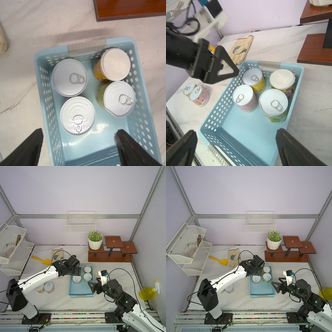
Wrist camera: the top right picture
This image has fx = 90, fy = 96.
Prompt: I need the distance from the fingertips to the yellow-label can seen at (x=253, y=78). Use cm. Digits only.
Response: 25.7

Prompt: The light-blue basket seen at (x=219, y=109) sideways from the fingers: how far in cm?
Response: 5.9 to the left

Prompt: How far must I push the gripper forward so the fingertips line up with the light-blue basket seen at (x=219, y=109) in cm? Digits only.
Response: 18.7

